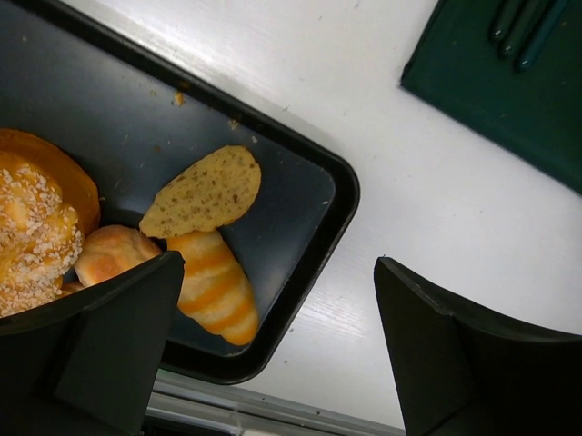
### I need the actual distance from the small round golden-tan bun at x=114, y=249 to the black rectangular metal tray at x=82, y=86, not the on-screen one. Give it in centimeters. Digits only.
12.1

### Need the seeded slice at x=215, y=191's length. Give it in centimeters. Digits only.
9.9

### Please determine how far apart the seeded slice at x=215, y=191 and the large orange crusted loaf at x=216, y=297 are. Give it in centimeters. Digits only.
8.8

### Camera distance of the seeded slice at x=215, y=191, in centimeters? Digits only.
27.2

